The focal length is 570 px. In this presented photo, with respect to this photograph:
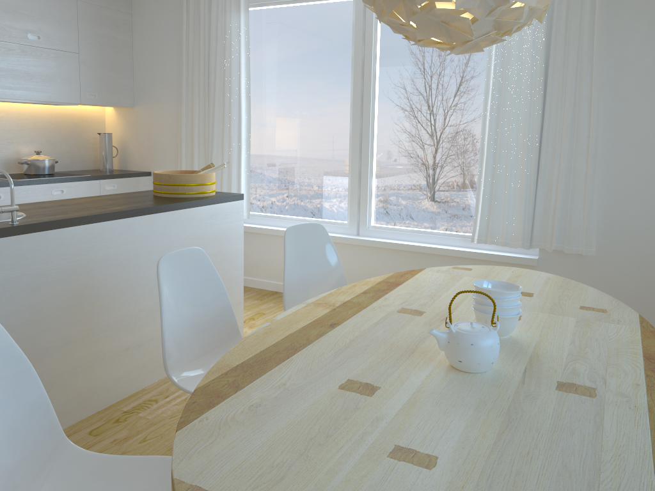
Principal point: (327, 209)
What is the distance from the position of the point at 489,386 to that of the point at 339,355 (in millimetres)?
408

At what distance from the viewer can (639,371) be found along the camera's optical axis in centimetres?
152

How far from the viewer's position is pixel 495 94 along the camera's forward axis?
3.78m

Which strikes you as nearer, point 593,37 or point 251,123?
point 593,37

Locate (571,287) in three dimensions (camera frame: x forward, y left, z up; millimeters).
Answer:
(2371, -1022, -325)

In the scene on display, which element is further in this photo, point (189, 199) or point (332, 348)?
point (189, 199)

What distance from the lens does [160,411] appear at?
2.72 m

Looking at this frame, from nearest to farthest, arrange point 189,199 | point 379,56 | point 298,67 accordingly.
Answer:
point 189,199 < point 379,56 < point 298,67

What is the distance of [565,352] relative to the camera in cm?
164

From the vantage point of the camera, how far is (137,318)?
289 centimetres

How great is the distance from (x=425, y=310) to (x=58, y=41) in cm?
400

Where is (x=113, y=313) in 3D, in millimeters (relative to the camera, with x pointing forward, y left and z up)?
(2745, 1037, -503)

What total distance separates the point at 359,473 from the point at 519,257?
3.06 metres

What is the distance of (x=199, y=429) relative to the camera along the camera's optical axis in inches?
46.3

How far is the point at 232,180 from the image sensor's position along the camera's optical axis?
188 inches

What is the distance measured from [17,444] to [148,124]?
4.27 meters

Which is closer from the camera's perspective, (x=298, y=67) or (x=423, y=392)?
(x=423, y=392)

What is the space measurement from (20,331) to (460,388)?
1.83m

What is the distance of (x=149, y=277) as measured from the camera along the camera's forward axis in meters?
2.94

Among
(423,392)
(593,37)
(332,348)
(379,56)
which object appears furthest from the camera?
(379,56)

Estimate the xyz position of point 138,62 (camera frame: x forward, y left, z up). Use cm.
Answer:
(527, 176, 137)

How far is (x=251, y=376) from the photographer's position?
4.72ft

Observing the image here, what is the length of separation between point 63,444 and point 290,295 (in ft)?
4.26
